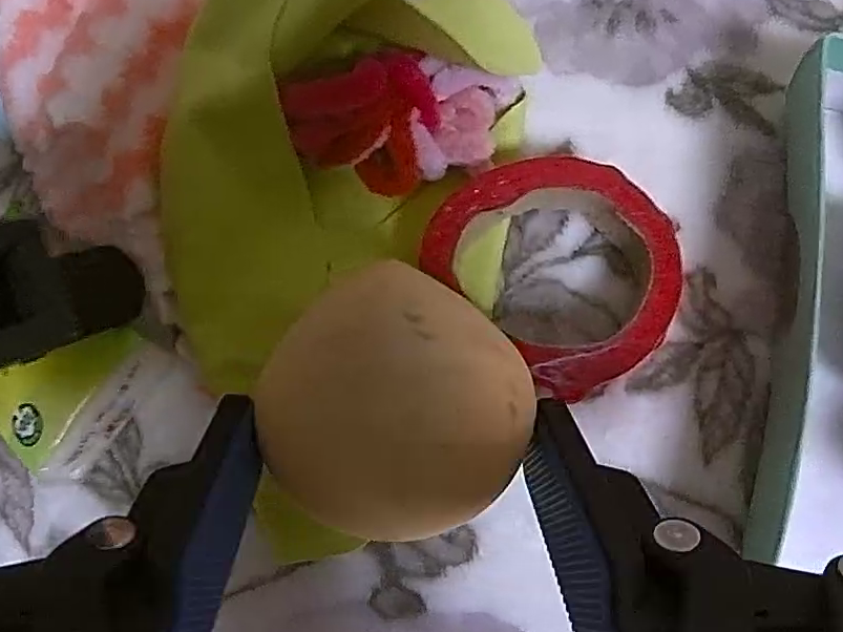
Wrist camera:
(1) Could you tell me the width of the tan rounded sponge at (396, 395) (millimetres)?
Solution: around 47 millimetres
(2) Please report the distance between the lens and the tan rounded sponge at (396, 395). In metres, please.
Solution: around 0.102 metres
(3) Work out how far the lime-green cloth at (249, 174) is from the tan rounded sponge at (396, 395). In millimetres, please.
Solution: around 63 millimetres
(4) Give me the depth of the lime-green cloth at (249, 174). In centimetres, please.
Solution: around 14.0 centimetres
